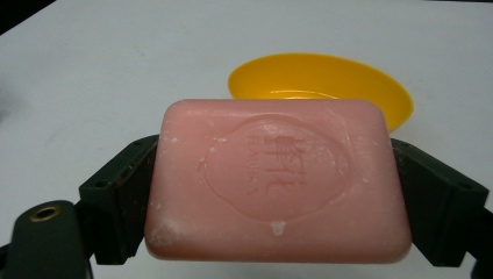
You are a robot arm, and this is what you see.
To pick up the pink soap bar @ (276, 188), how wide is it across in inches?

About 1.9 inches.

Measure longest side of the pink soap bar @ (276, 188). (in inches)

About 2.9 inches.

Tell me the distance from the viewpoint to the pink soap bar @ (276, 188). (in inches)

About 2.8 inches.

